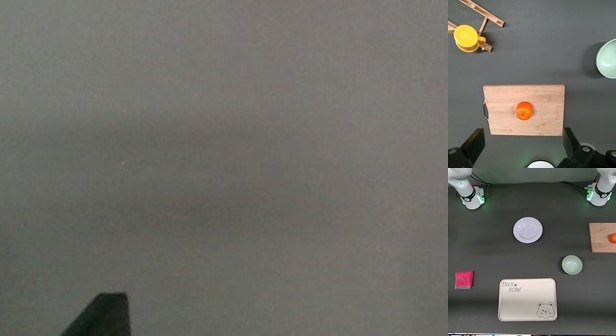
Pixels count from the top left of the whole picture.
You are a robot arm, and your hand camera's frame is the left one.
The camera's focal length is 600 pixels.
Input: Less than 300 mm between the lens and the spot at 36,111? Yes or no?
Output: No
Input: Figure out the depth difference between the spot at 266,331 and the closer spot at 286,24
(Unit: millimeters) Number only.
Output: 109
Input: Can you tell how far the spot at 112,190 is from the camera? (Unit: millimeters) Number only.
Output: 630
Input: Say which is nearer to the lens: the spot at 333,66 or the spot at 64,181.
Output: spot at 333,66
